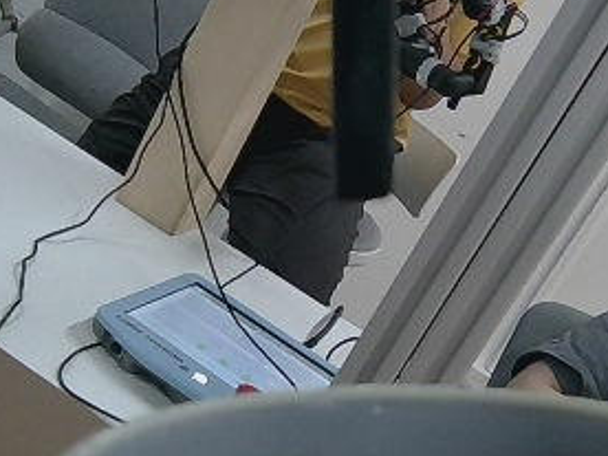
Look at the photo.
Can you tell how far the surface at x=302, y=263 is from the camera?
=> 152 cm from the camera.
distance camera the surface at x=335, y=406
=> 15 cm or so.
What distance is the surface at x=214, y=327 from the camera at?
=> I'd estimate 105 cm.
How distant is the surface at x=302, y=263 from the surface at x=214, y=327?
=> Estimated: 48 cm.
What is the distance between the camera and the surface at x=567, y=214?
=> I'd say 53 cm.
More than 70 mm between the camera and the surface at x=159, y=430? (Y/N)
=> Y
